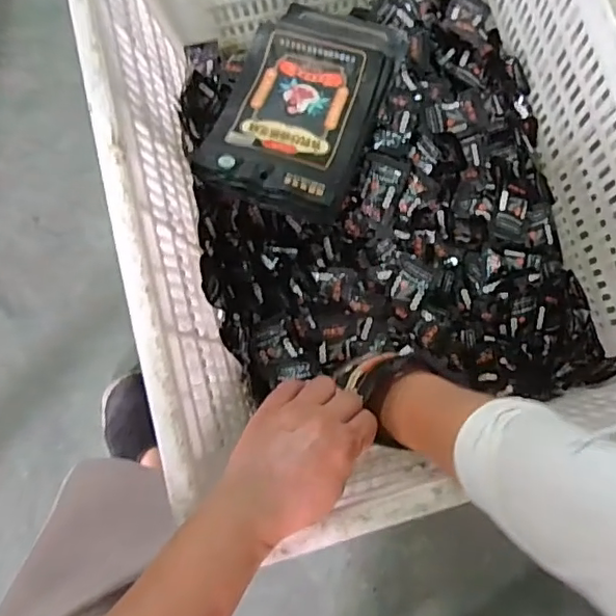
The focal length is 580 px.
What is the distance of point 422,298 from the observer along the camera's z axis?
0.607 meters

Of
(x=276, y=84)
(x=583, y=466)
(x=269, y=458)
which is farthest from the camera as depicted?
(x=276, y=84)

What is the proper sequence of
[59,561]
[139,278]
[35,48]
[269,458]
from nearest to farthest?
1. [269,458]
2. [139,278]
3. [59,561]
4. [35,48]

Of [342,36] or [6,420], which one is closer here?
[342,36]

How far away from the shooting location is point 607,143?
0.479 m

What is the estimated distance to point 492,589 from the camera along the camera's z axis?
2.292 ft

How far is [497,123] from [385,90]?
14.3 cm

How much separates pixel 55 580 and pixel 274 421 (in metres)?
0.204

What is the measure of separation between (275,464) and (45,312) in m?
0.539

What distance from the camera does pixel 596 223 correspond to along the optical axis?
1.796 feet

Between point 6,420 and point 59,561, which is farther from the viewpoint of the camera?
point 6,420

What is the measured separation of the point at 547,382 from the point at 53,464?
606 mm

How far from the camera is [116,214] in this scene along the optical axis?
0.430 metres

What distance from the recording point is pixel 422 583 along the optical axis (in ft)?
2.349

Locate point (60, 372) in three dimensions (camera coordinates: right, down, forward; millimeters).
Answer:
(-310, 77, 807)

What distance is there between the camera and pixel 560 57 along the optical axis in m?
0.520

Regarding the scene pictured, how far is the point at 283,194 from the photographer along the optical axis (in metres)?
0.549

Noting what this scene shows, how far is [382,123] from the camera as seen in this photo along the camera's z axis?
60.6 centimetres

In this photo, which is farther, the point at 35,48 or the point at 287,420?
the point at 35,48

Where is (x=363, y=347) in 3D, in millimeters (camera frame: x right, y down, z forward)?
(63, 40, 629)

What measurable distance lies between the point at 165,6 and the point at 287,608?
0.735 meters

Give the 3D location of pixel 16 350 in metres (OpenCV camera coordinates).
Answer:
(-0.361, 0.048, 0.796)

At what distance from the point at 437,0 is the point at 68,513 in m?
0.673
